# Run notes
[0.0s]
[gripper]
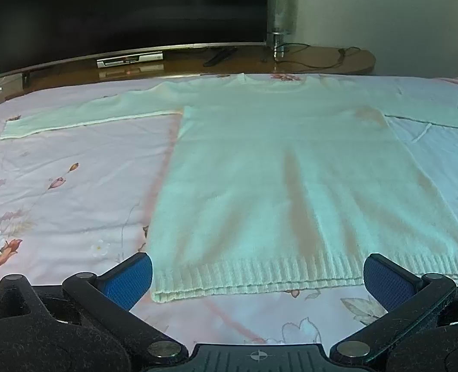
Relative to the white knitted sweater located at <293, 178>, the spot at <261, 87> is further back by 26.7 cm.
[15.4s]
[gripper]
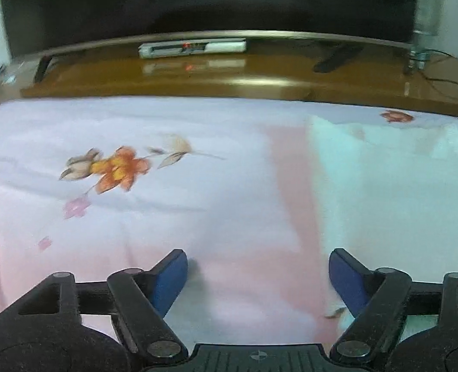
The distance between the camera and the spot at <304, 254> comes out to 16.0 cm.
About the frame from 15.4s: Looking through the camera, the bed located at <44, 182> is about 22.1 cm away.
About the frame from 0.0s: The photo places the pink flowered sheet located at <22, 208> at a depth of 36.8 cm.
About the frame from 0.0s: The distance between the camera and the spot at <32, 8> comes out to 97.7 cm.
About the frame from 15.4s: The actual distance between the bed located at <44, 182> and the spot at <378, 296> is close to 23.3 cm.
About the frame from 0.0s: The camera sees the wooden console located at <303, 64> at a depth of 111.2 cm.
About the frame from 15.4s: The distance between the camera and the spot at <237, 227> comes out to 18.1 cm.
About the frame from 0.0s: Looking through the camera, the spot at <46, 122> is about 56.7 cm away.
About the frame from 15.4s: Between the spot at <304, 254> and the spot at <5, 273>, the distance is 17.3 cm.
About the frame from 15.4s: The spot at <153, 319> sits 7.6 cm from the camera.
